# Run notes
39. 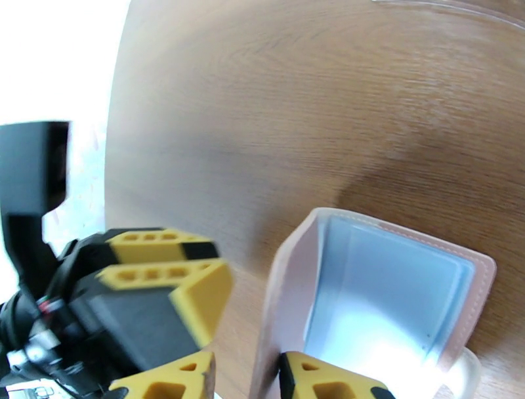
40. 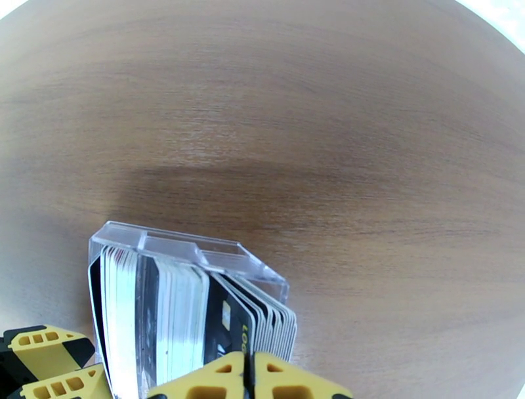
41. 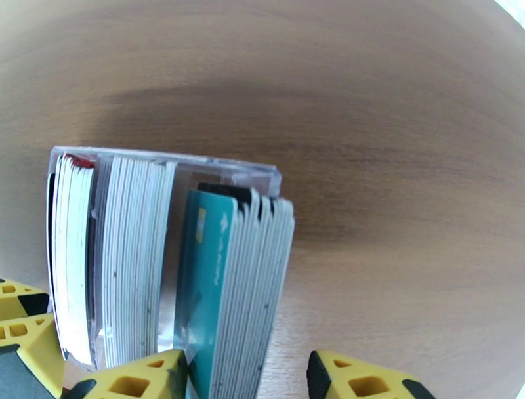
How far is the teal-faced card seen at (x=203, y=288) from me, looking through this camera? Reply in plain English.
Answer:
The camera is separated from the teal-faced card seen at (x=203, y=288) by 8.3 centimeters.
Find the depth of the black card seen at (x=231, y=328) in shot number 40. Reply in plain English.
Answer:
The distance between the lens and the black card seen at (x=231, y=328) in shot number 40 is 9.8 centimeters.
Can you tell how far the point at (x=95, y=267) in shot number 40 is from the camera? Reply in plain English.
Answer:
From where the picture was taken, the point at (x=95, y=267) in shot number 40 is about 10.2 centimeters away.
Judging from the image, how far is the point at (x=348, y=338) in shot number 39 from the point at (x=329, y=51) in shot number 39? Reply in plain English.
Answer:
From the point at (x=348, y=338) in shot number 39 to the point at (x=329, y=51) in shot number 39 it is 14.9 centimeters.
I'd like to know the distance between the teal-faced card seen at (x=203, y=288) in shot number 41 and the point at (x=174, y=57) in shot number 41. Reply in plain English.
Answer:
The estimated distance from the point at (x=174, y=57) in shot number 41 to the teal-faced card seen at (x=203, y=288) in shot number 41 is 12.8 centimeters.
